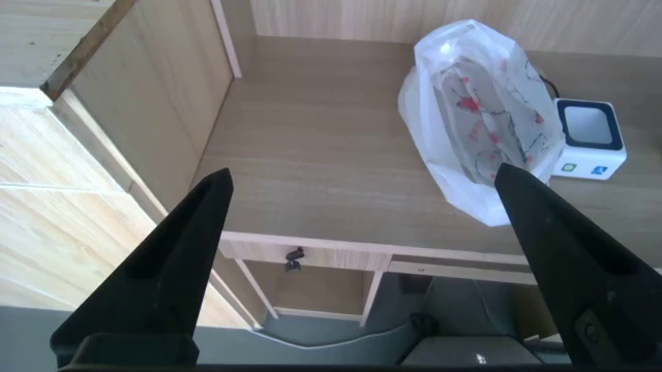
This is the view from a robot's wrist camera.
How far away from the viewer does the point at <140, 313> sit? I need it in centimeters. Approximately 7.4 cm.
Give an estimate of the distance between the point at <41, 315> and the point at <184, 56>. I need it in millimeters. Approximately 1100 mm.
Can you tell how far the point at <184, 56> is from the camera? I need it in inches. Approximately 18.0 in.
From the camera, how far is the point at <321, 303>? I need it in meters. Approximately 0.973 m.
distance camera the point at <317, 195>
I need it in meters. Approximately 0.497 m.
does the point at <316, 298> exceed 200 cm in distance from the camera No.
